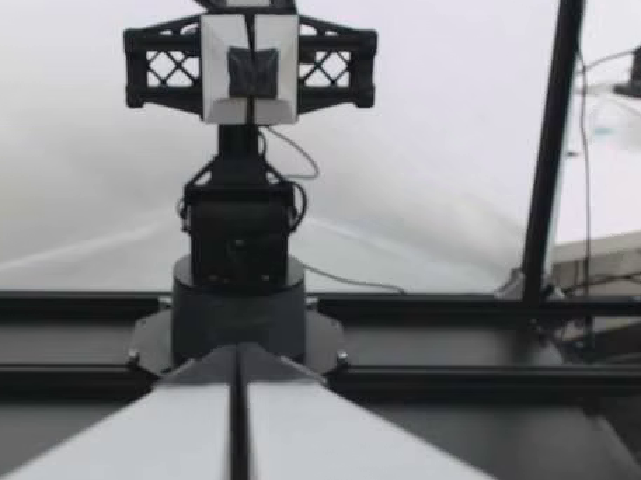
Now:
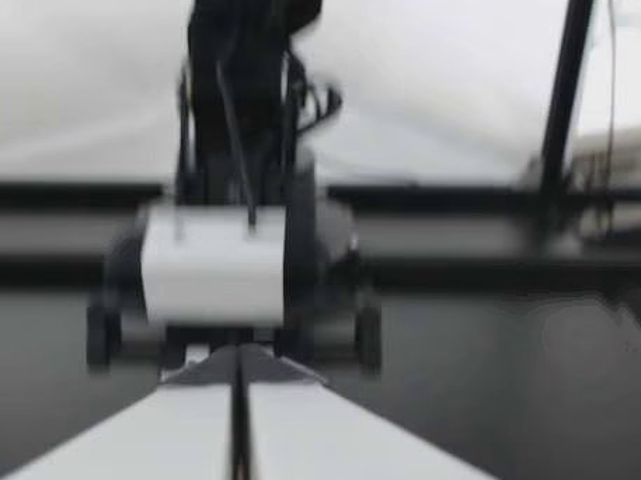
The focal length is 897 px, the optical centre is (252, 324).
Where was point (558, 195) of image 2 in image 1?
[540, 304]
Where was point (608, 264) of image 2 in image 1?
[587, 374]
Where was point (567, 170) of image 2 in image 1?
[547, 279]
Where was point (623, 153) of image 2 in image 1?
[601, 264]
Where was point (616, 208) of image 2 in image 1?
[594, 321]
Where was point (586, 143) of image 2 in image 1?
[565, 255]
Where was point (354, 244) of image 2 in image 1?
[343, 356]
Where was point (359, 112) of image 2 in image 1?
[347, 227]
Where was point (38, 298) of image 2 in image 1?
[37, 409]
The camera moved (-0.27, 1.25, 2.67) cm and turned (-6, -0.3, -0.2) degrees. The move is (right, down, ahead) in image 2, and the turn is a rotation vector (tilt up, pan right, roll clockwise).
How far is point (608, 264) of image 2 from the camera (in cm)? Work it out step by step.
Match in image 1: (587, 374)
Lens distortion: small
Corrected for the turn = (587, 374) rotated by (6, 0.3, 0.2) degrees = (592, 281)
Parallax in y = 281 - 264 = 17 px
Pixels from centre = 281 - 324 = -43 px
Depth = (focal length * move down - pixels from centre * move ahead) / parallax = (897 * 1.25 - (-43) * 2.67) / 17 = (1121.25 - (-114.81)) / 17 = 1236.06 / 17 = 72.7 cm
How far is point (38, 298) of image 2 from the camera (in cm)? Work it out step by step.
Match in image 1: (37, 409)
Lens distortion: small
Corrected for the turn = (37, 409) rotated by (6, 0.3, 0.2) degrees = (43, 314)
Parallax in y = 314 - 298 = 16 px
Pixels from centre = 314 - 324 = -10 px
Depth = (focal length * move down - pixels from centre * move ahead) / parallax = (897 * 1.25 - (-10) * 2.67) / 16 = (1121.25 - (-26.7)) / 16 = 1147.95 / 16 = 71.7 cm
